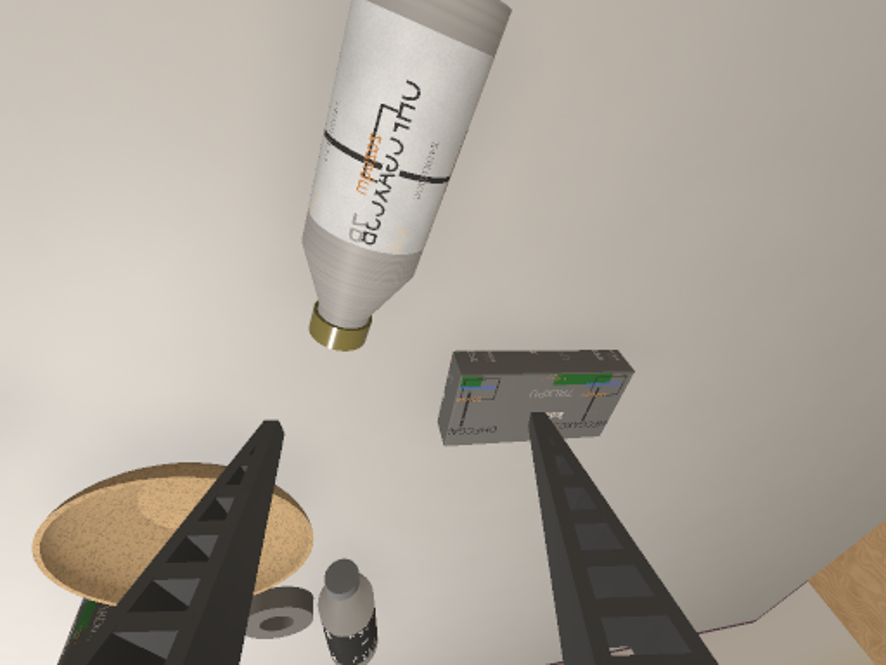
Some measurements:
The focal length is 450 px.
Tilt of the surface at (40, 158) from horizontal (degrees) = 0
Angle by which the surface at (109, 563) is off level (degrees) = 44
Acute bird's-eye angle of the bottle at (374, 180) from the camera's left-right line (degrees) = 69
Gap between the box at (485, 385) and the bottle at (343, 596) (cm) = 17
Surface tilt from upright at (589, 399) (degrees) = 90
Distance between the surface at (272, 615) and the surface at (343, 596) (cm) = 10
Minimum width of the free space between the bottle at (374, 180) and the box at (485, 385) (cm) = 7
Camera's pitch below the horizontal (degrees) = 50
